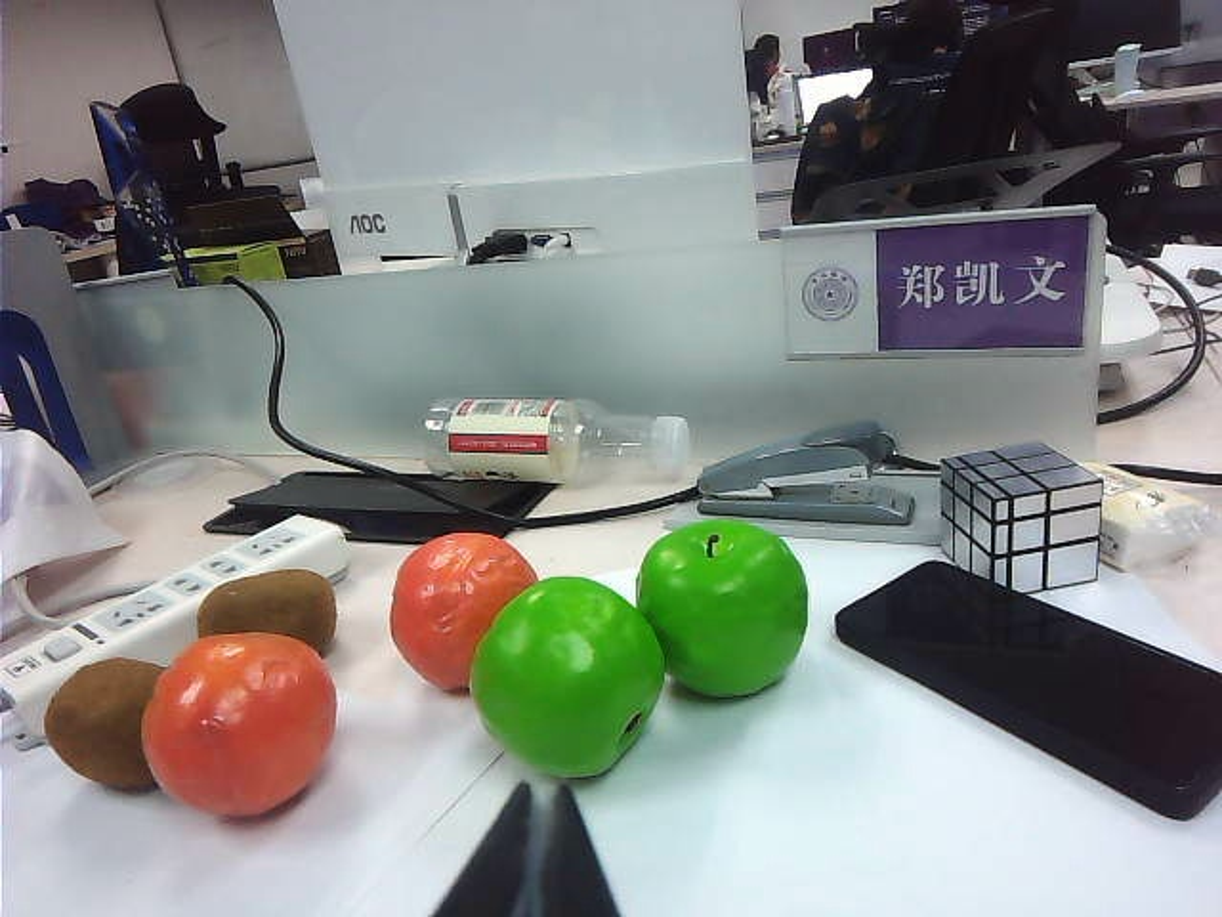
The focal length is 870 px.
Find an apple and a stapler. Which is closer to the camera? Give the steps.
Apple: at (718, 583), depth ≈ 37.3 cm
Stapler: at (812, 476), depth ≈ 54.1 cm
Depths: 37.3 < 54.1
Answer: apple
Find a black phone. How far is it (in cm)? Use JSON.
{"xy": [1127, 711], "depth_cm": 34.3}
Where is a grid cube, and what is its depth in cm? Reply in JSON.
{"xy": [1020, 505], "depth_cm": 42.8}
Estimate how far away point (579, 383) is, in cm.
68.0
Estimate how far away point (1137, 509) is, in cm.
45.1
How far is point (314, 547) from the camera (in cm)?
55.4
